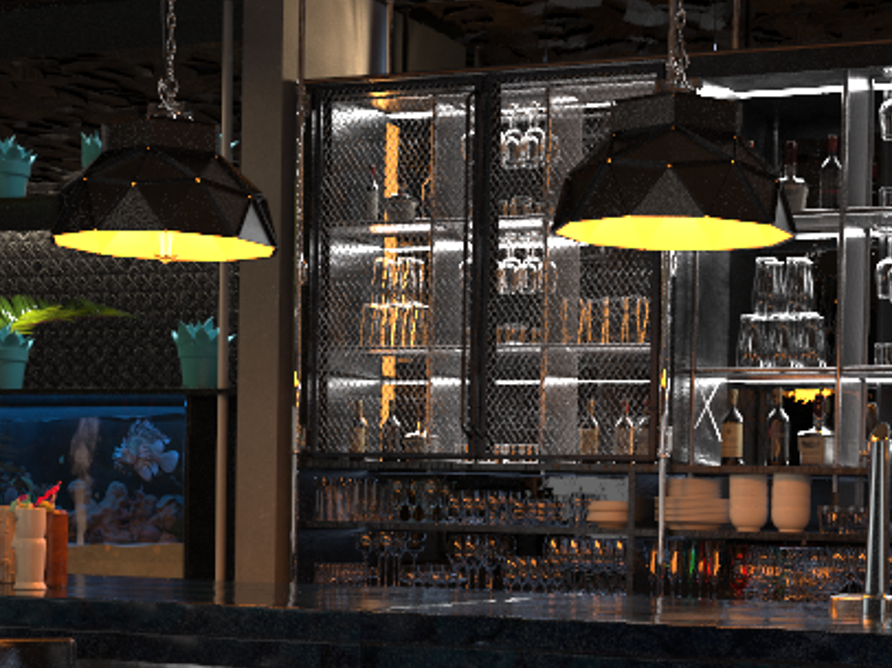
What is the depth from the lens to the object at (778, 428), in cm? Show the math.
Edges: (777, 391), (777, 466)
Real size across the view: about 28.1 cm
Apparent size = 466 - 391 = 75 px
Focal length: about 1950 px
Distance from the camera = focal length * real size / apparent size = 1950 * 28.1 / 75 = 730.6 cm
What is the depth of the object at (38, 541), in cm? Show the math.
Edges: (42, 497), (46, 591)
Real size across the view: about 23.9 cm
Apparent size = sqrt((46 - 42)^2 + (591 - 497)^2) = 94 px
Distance from the camera = focal length * real size / apparent size = 1950 * 23.9 / 94 = 495.8 cm
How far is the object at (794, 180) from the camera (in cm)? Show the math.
Edges: (787, 144), (805, 208)
Real size across the view: about 24.8 cm
Apparent size = sqrt((805 - 787)^2 + (208 - 144)^2) = 66 px
Distance from the camera = focal length * real size / apparent size = 1950 * 24.8 / 66 = 732.7 cm
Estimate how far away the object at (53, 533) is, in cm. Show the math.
Edges: (54, 483), (62, 595)
Real size across the view: about 29.0 cm
Apparent size = sqrt((62 - 54)^2 + (595 - 483)^2) = 112 px
Distance from the camera = focal length * real size / apparent size = 1950 * 29.0 / 112 = 504.9 cm
